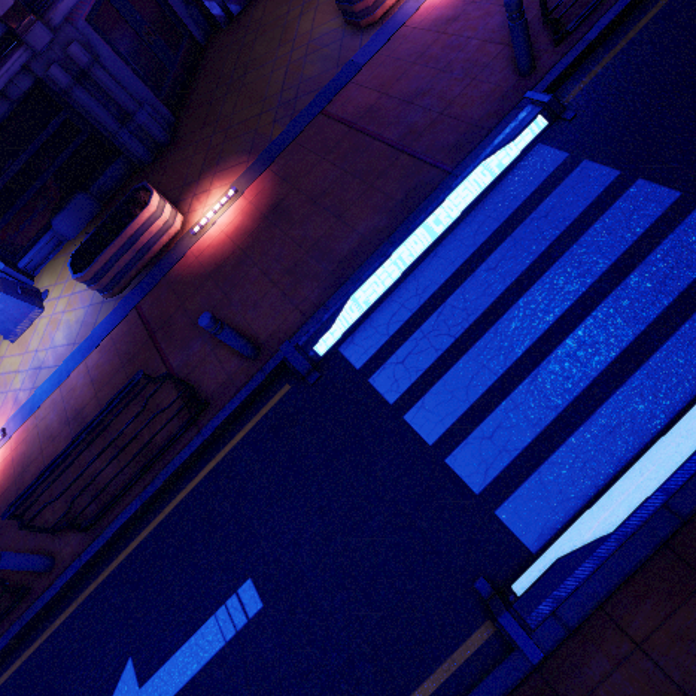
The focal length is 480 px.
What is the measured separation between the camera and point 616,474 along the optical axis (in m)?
4.36

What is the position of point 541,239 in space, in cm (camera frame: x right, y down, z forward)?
(228, -129, 570)

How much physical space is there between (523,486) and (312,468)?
7.91ft

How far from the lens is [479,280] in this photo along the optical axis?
19.2ft

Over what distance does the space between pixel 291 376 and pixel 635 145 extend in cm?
506

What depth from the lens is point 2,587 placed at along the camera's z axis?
260 inches

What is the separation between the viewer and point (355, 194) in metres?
7.28

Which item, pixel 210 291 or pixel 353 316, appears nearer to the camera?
pixel 353 316

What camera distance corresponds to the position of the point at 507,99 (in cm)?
665

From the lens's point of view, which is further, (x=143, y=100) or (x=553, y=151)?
(x=143, y=100)

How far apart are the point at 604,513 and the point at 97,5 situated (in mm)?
13013

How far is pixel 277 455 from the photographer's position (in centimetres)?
613

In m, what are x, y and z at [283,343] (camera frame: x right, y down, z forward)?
(-0.90, -0.07, 6.61)

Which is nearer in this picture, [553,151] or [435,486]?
[435,486]

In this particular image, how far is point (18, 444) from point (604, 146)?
10.5 meters

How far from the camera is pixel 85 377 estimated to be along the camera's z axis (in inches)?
338

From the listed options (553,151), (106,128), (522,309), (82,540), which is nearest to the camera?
(522,309)

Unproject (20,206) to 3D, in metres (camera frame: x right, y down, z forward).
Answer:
(-7.61, -3.28, 10.67)

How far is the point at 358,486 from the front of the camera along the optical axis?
544cm

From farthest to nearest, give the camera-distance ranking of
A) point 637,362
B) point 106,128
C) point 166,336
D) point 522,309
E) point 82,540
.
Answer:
point 106,128 > point 166,336 > point 82,540 > point 522,309 > point 637,362

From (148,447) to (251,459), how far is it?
1843mm

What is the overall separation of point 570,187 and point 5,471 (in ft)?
33.6

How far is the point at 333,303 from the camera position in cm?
654
